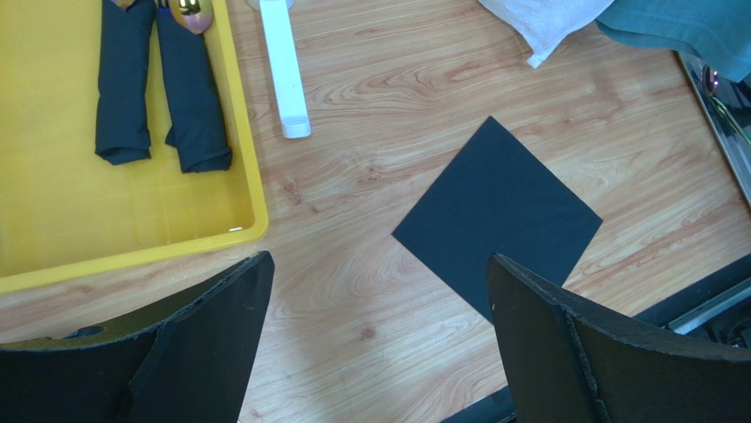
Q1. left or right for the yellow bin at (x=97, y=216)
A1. My answer: left.

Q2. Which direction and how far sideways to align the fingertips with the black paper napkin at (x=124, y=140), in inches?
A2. Approximately 9.4 in to the left.

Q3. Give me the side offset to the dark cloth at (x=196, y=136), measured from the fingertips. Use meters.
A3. Roughly 0.178 m to the left.

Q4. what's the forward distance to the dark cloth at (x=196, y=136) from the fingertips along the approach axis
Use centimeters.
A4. 21.0 cm forward.

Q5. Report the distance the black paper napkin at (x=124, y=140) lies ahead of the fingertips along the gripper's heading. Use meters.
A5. Close to 0.193 m.

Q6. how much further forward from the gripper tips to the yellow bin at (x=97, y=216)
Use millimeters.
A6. Looks like 147 mm.

